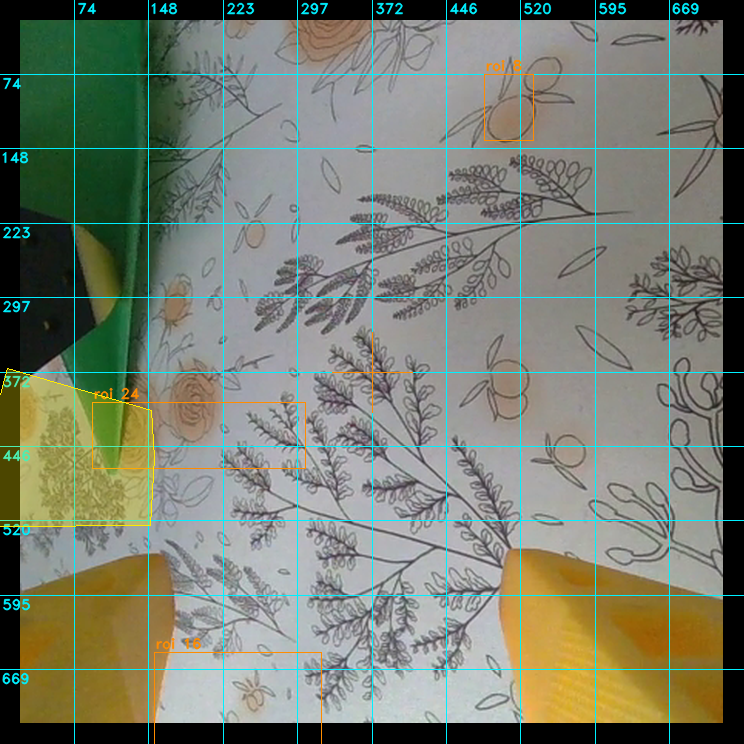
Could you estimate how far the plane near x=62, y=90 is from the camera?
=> It's 9 inches away.
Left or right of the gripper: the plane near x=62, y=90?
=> Left.
